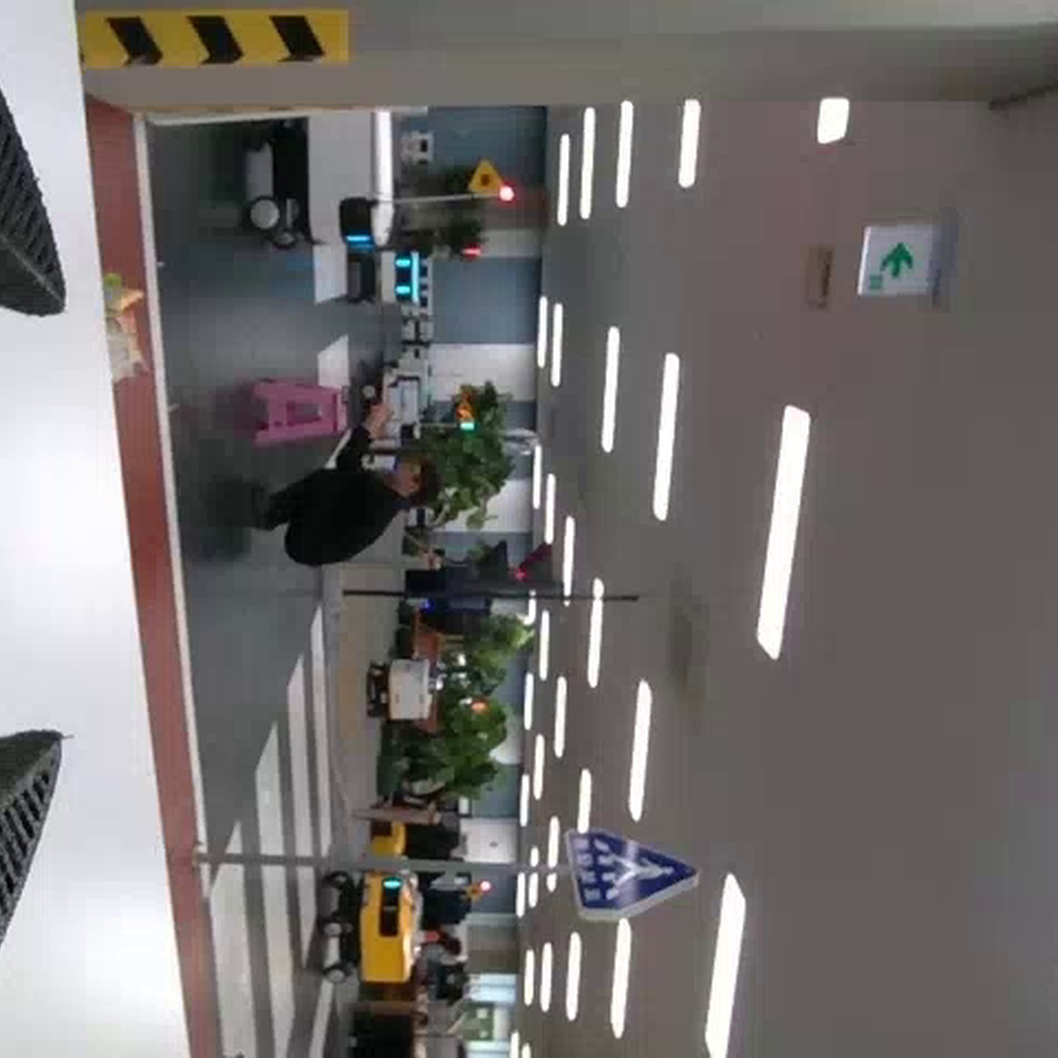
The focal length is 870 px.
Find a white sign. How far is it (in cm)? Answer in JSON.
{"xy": [900, 263], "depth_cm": 288.3}
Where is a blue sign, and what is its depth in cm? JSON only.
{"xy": [620, 876], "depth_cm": 339.9}
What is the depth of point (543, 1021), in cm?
895.5
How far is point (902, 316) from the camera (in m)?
3.185
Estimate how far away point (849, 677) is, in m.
3.642
